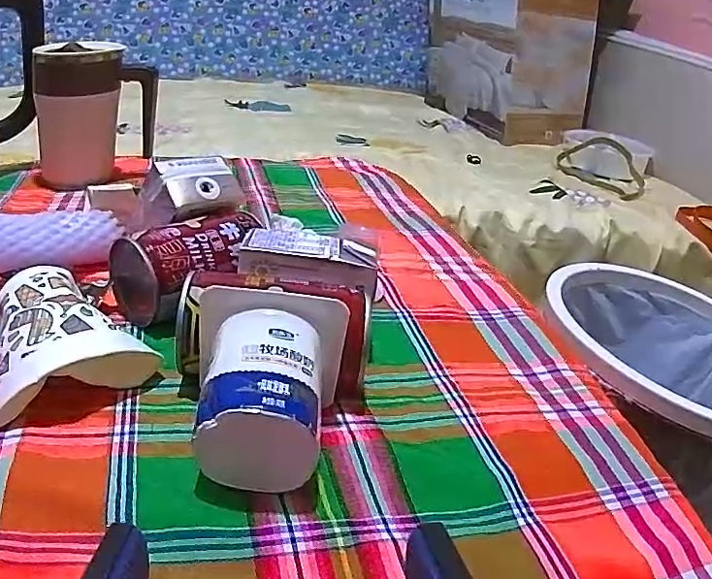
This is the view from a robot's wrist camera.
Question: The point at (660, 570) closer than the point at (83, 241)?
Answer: Yes.

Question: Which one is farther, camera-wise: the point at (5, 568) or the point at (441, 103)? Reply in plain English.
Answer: Depth comparison of the point at (5, 568) and the point at (441, 103): the farther is the point at (441, 103).

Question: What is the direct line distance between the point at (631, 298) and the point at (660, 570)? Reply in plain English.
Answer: The Euclidean distance from the point at (631, 298) to the point at (660, 570) measures 35.2 cm.

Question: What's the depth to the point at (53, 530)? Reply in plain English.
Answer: The image puts the point at (53, 530) at a depth of 18.1 cm.

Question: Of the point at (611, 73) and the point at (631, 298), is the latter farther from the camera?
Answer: No.

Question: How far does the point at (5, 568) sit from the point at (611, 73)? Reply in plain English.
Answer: The Euclidean distance from the point at (611, 73) to the point at (5, 568) measures 172.2 cm.

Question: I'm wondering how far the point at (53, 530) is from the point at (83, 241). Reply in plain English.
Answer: The point at (83, 241) and the point at (53, 530) sit about 20.9 cm from each other.

